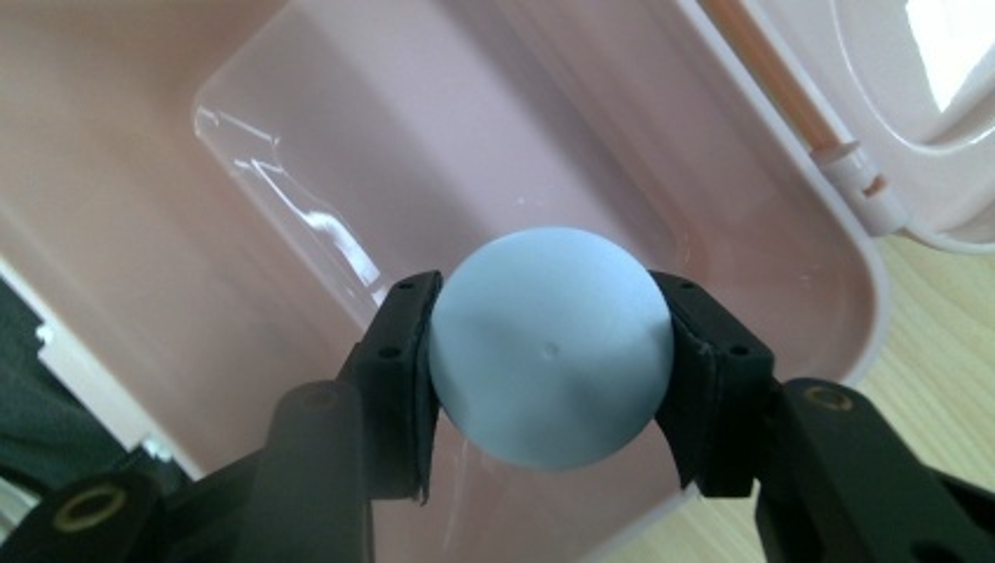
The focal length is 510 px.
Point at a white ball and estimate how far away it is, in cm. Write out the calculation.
Location: (550, 331)
Opposite edges: (430, 348), (672, 348)
Size in pixels = 672 − 430 = 242 px
True size ≈ 4.1 cm
Depth = focal length × true size / size in pixels = 510 × 4.1 / 242 = 8.6 cm
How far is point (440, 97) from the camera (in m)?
0.230
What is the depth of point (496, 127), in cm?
23.1
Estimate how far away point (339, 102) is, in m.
0.231
